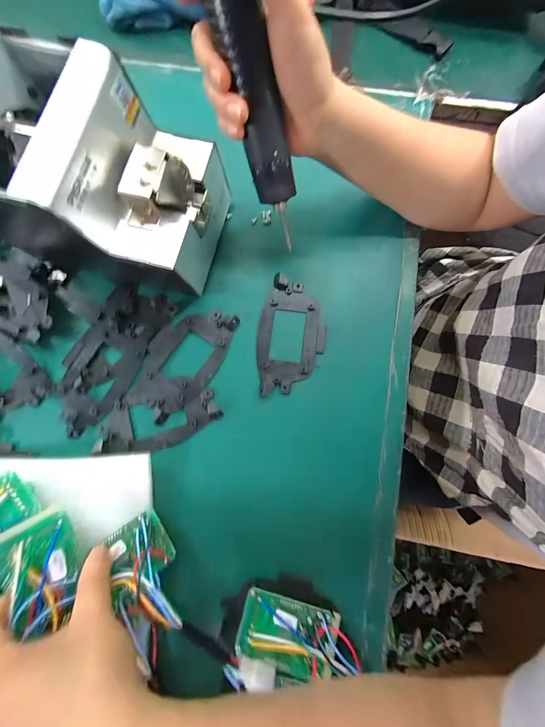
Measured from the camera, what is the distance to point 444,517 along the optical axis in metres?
0.555

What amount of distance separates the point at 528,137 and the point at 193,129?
0.398 metres

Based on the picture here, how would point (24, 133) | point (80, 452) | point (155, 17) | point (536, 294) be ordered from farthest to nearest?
point (155, 17) → point (80, 452) → point (536, 294) → point (24, 133)

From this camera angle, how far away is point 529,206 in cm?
23.6

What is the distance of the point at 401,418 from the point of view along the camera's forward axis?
28.9 centimetres

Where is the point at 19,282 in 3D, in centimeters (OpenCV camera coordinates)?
(-26.4, -8.9, 31.0)

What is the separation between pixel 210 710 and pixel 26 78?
458 millimetres

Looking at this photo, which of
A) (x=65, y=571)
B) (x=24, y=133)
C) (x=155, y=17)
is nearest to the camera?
(x=24, y=133)

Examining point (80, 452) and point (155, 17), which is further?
point (155, 17)

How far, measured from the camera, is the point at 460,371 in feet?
1.154

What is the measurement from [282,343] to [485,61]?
0.448 meters

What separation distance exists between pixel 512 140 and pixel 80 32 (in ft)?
1.966

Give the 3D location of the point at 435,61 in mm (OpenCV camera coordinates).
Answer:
(210, -390, 317)

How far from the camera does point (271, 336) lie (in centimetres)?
30.5

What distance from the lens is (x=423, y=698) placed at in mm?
210

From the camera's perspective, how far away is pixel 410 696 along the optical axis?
0.211 metres

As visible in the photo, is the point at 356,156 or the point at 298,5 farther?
the point at 356,156

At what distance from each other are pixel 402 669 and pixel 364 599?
2.859 feet

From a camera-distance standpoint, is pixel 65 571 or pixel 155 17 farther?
pixel 155 17

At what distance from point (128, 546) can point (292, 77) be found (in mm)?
387

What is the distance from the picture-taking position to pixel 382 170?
0.237 metres

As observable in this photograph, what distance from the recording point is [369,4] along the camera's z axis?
0.316 meters

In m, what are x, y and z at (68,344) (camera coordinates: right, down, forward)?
(-0.215, -0.024, 0.317)
